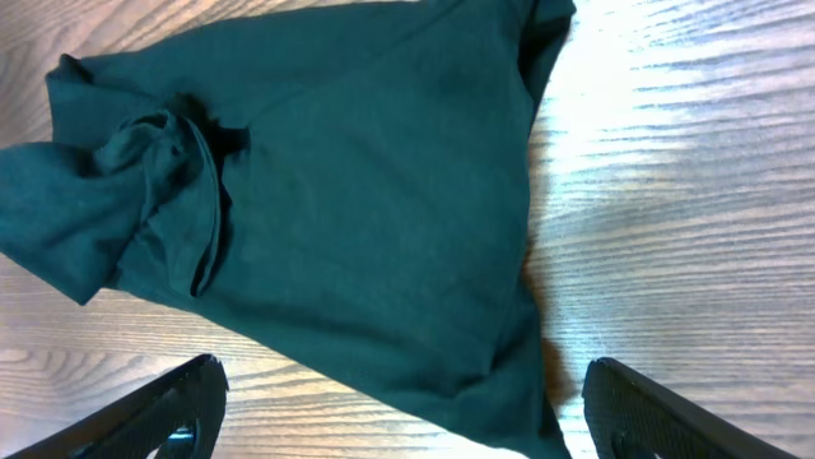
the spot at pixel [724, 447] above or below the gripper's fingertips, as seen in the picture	below
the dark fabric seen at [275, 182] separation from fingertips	20.7 cm
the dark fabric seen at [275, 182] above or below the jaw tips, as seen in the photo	above
